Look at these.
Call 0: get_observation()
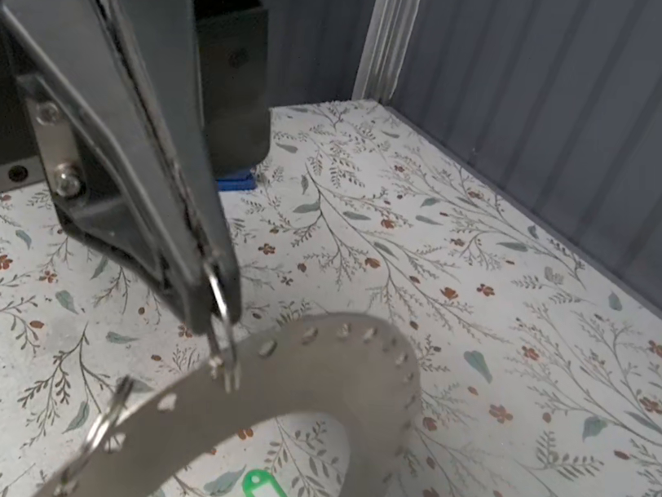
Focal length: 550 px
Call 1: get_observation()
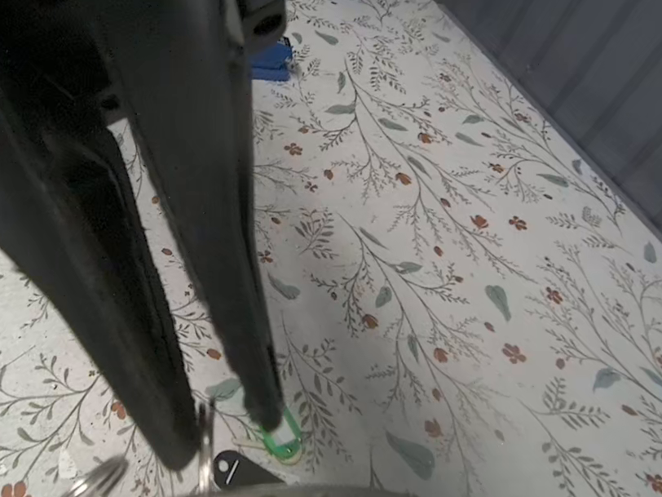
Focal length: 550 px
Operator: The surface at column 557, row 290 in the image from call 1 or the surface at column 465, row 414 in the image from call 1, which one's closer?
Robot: The surface at column 465, row 414 in the image from call 1 sits closer.
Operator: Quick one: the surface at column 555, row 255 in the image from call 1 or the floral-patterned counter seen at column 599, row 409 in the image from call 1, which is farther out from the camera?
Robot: My answer is the surface at column 555, row 255 in the image from call 1.
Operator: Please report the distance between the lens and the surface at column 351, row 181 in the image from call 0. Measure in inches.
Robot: Maybe 27.0 inches.
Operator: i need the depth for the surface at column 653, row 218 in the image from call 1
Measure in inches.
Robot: 25.9 inches, roughly.
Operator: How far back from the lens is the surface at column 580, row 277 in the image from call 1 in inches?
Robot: That's 20.8 inches.
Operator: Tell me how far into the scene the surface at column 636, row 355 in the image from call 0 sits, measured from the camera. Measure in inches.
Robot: Its depth is about 21.9 inches.
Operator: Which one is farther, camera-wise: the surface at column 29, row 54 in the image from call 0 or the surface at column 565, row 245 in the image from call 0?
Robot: That's the surface at column 565, row 245 in the image from call 0.
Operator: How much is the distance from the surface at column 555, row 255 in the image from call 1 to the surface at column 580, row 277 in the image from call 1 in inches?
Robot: That's roughly 1.0 inches.
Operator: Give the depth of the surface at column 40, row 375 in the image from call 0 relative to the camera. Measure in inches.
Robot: About 14.5 inches.
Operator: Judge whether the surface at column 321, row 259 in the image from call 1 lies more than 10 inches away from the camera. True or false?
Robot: true
